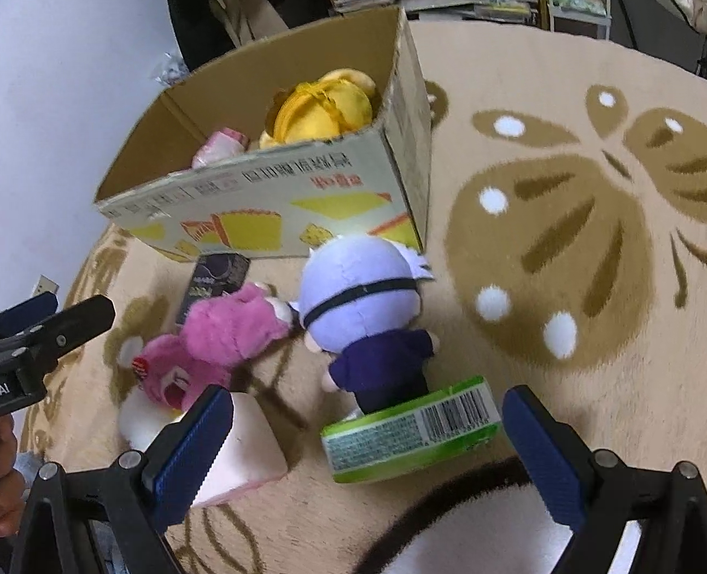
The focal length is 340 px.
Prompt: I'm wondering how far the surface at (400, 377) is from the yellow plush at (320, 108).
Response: Estimated: 18.3 cm.

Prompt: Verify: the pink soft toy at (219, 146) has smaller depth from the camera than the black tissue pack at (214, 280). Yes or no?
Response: No.

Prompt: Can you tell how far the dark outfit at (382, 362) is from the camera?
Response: Around 17.1 cm.

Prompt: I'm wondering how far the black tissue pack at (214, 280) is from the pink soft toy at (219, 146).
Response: Approximately 14.2 cm.

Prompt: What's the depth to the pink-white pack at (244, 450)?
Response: Looks like 15.2 cm.

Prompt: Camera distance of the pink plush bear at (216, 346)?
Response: Estimated at 18.8 cm.

